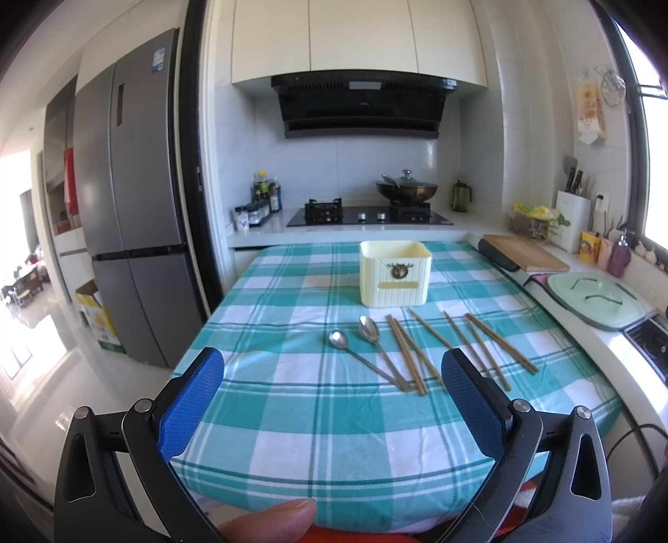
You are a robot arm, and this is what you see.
> I want to know how far the spot at pixel (323, 311) is from the camera.
Maybe 59.9 cm.
> Estimate the camera's range to the spot at pixel (467, 179).
Maybe 131.0 cm.
> How far back from the lens is the teal checked cloth at (292, 418)?
Looks like 33.3 cm.
